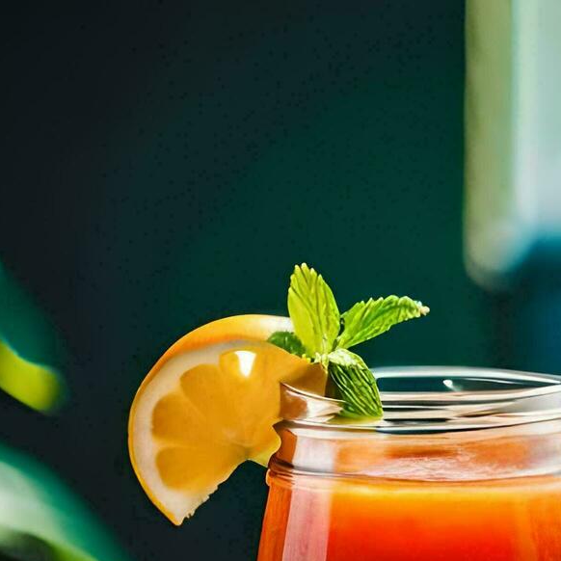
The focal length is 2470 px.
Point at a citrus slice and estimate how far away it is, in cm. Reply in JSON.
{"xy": [211, 408], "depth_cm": 59.0}
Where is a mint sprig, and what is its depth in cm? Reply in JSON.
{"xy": [340, 337], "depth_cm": 57.7}
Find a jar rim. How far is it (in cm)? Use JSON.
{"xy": [442, 400], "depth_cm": 56.5}
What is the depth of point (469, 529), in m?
0.56
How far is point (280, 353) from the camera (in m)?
0.58
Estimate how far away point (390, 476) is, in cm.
56.2
